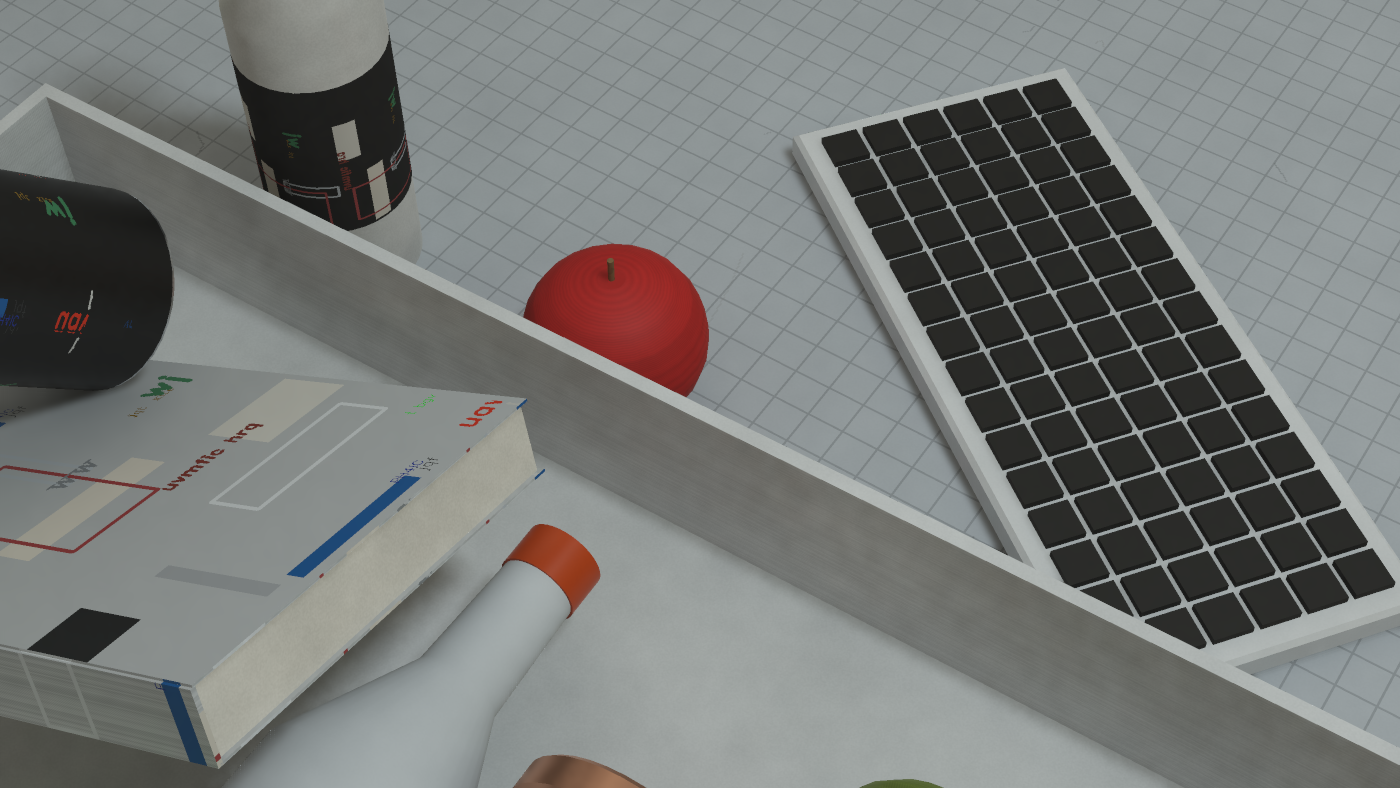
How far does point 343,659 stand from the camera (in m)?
0.740

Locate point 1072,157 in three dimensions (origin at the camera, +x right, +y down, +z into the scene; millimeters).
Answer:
(159, -101, 877)

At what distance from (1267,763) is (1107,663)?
6.0 cm

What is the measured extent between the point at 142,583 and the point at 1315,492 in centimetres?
42.4

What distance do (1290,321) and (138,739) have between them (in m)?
0.493

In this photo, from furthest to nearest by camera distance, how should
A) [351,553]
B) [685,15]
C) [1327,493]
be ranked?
[685,15] > [1327,493] > [351,553]

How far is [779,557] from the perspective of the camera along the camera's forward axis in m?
0.750

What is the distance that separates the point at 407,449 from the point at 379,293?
13.7 cm

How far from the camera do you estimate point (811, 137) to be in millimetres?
890

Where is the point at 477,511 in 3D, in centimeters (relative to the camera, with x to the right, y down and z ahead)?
(-7.1, 3.8, 66.1)

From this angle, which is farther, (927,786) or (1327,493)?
(1327,493)

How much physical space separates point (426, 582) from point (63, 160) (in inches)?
9.68

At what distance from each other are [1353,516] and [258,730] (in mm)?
413

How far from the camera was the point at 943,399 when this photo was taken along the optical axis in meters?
0.798

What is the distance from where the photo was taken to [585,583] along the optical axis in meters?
0.709

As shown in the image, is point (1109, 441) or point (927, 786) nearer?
point (927, 786)

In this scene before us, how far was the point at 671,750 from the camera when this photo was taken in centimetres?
71.6

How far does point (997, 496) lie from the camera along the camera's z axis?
769 mm

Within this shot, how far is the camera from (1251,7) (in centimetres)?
96.2

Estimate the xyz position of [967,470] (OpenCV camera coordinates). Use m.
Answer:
(0.102, 0.029, 0.786)

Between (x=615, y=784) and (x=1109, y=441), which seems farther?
(x=1109, y=441)

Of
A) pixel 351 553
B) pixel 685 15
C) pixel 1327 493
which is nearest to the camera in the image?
pixel 351 553

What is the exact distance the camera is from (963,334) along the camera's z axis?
815mm
